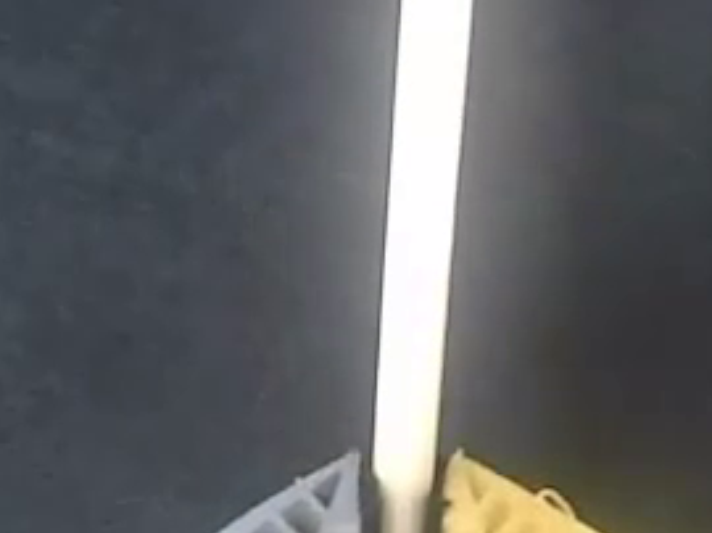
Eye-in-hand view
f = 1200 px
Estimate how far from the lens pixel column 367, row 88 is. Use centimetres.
13 centimetres

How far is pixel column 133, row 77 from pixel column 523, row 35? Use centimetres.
4 centimetres

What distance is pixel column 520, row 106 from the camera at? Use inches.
5 inches

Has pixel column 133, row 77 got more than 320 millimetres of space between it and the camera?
no

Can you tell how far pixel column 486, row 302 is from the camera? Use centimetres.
14 centimetres

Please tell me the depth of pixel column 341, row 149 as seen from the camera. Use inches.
5 inches

